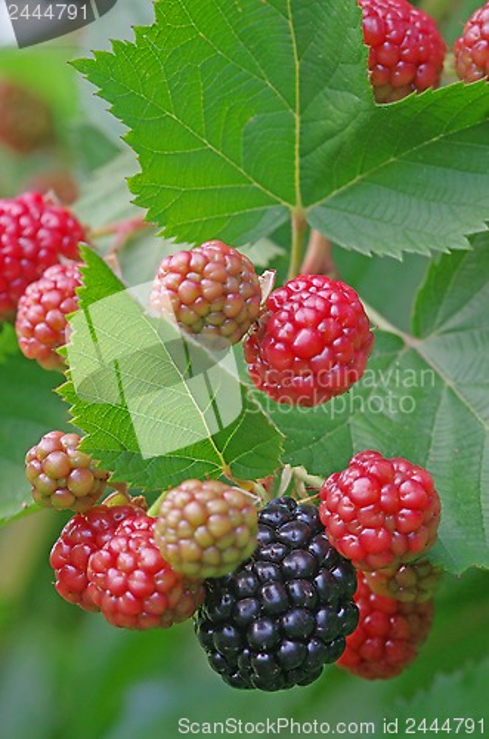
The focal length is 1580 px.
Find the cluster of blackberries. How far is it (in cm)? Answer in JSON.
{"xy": [254, 565], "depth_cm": 20.1}
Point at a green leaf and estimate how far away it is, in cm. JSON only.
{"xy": [157, 395], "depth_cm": 20.3}
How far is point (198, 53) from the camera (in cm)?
22.3
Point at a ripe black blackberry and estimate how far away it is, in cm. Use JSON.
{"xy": [279, 605], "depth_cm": 19.9}
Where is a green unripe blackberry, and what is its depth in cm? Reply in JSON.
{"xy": [209, 293], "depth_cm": 20.0}
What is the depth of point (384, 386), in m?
0.240
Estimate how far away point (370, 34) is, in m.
0.227
